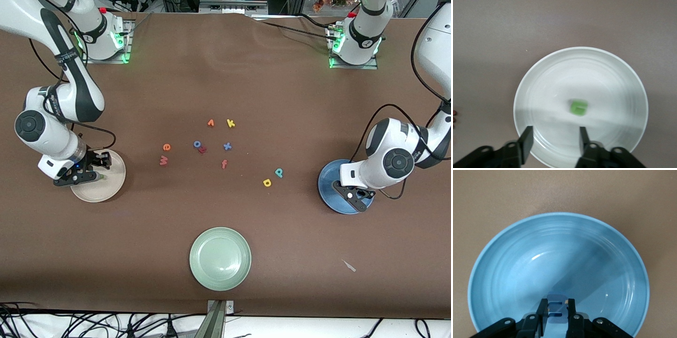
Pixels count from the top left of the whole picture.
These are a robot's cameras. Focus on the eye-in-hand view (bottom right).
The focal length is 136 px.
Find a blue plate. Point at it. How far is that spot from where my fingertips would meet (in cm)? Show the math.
Where the fingertips would meet: pixel (557, 306), depth ≈ 16.4 cm
Blue plate: pixel (505, 261), depth ≈ 15.2 cm
Forward = object depth - fingertip depth = 15.2 - 16.4 = -1.2 cm
Right of the fingertips ≈ -5.8 cm
Down from the fingertips ≈ -5.5 cm
Straight-line distance = √(forward² + right² + down²) = √((-1.2)² + (-5.8)² + (-5.5)²) = 8.1 cm
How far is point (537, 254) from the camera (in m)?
0.156
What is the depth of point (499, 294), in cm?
16.0
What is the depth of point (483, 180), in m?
0.144
